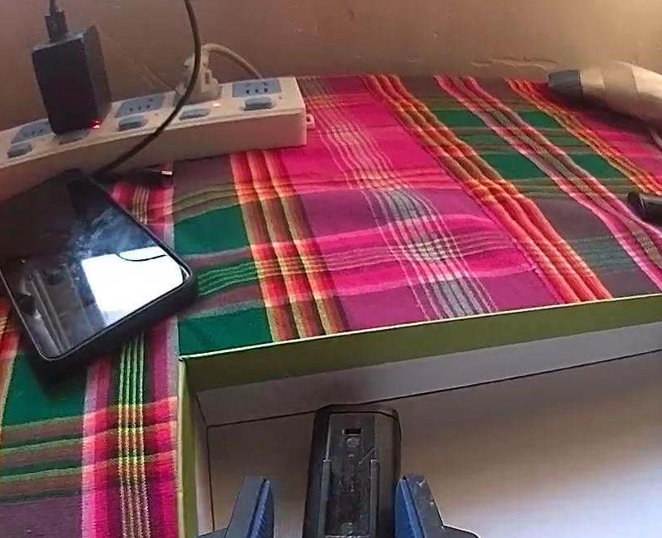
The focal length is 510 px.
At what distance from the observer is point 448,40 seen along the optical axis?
1.534 feet

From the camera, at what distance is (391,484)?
124 millimetres

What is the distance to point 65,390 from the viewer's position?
17.1 centimetres

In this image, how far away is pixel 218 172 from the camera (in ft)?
0.965

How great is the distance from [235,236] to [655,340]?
196 mm

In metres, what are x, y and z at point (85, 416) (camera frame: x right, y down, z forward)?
(-0.090, 0.050, 0.162)

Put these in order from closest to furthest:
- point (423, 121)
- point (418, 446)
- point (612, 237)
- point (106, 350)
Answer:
point (418, 446)
point (106, 350)
point (612, 237)
point (423, 121)

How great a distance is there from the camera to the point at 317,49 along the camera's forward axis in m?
0.450

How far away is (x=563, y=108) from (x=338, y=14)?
0.726ft

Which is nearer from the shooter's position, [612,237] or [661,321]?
[661,321]

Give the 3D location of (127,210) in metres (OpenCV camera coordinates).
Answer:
(-0.104, -0.033, 0.247)

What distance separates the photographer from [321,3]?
425 millimetres

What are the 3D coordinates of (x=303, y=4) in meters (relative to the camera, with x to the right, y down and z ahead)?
(-0.024, -0.246, 0.422)

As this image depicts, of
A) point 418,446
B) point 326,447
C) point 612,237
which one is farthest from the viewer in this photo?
point 612,237

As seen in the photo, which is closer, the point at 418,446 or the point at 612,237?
the point at 418,446

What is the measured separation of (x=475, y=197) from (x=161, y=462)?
21.4cm

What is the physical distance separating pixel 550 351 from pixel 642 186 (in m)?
0.225

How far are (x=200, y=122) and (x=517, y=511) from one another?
10.75 inches

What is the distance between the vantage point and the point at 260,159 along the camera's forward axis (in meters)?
0.306

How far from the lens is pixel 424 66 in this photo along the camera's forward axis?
1.579 ft

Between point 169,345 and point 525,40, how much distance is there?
0.479m

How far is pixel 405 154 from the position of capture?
0.319 m

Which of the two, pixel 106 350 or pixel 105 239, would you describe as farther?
pixel 105 239
